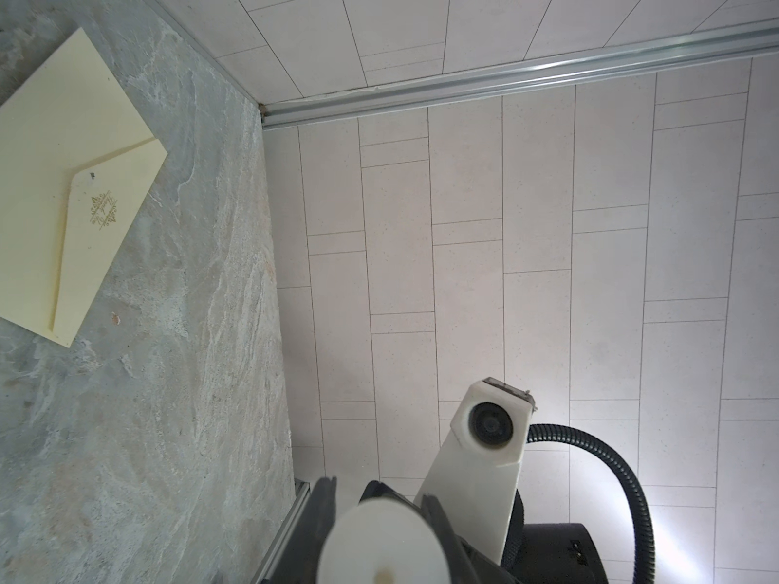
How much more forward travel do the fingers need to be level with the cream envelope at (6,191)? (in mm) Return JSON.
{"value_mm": 171}
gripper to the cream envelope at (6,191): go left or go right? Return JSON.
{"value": "left"}
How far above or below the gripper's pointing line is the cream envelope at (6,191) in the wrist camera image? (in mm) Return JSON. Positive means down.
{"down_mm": -57}
